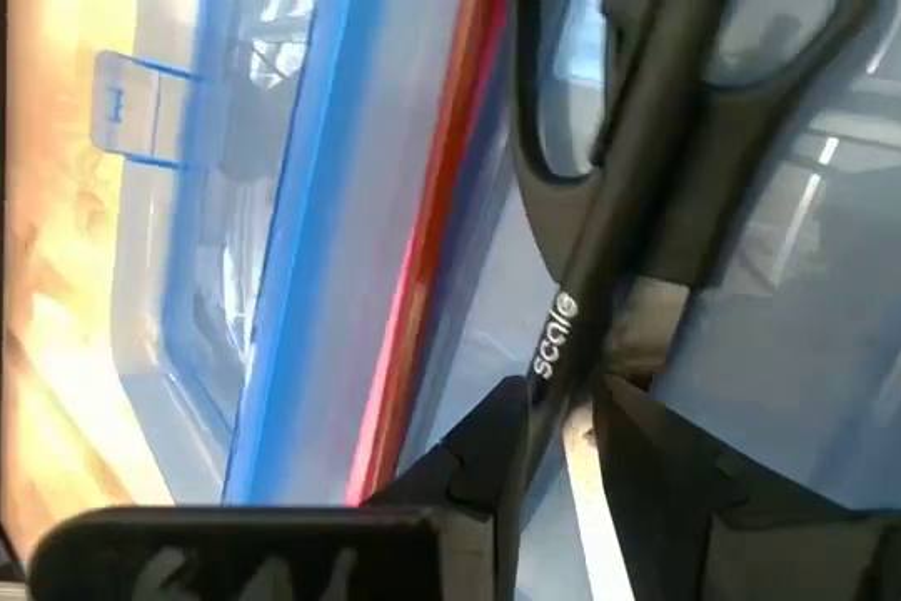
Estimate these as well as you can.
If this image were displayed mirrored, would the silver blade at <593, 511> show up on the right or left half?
left
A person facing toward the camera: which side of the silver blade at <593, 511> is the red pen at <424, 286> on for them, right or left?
right
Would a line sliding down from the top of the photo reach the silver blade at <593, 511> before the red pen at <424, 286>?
no
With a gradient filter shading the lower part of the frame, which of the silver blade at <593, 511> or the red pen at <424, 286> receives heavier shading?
the silver blade
